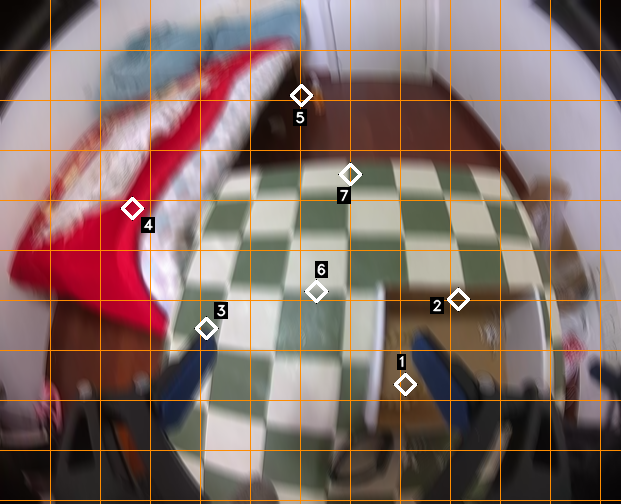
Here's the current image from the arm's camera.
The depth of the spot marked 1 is 0.212 m.
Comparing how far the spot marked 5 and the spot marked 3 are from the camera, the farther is the spot marked 5.
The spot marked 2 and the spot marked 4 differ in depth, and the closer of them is the spot marked 2.
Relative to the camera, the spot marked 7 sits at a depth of 0.364 m.
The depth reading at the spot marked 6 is 0.279 m.
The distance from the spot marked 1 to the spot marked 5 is 1.918 m.
